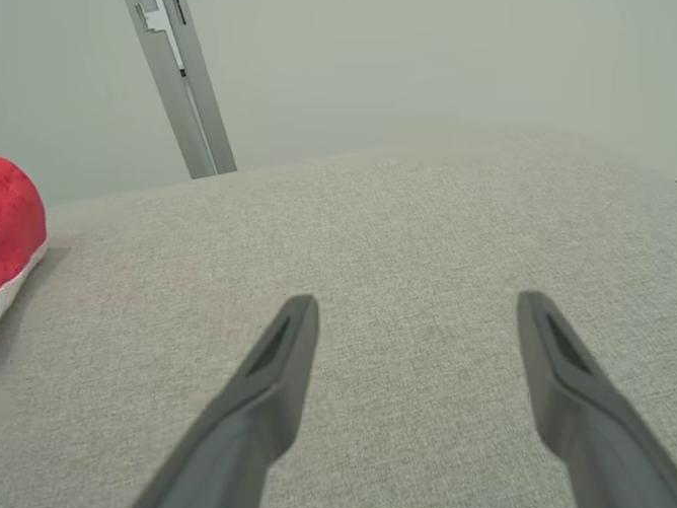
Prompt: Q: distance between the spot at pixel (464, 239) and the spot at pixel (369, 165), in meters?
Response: 0.166 m.

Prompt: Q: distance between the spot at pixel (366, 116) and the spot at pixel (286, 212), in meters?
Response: 0.472 m.

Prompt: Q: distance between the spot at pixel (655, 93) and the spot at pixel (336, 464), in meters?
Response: 0.940 m.

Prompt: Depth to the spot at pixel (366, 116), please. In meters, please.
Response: 0.822 m.

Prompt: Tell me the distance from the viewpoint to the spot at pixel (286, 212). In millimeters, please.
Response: 400 mm.

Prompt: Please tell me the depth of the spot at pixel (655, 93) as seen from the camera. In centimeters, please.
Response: 84.7 cm.

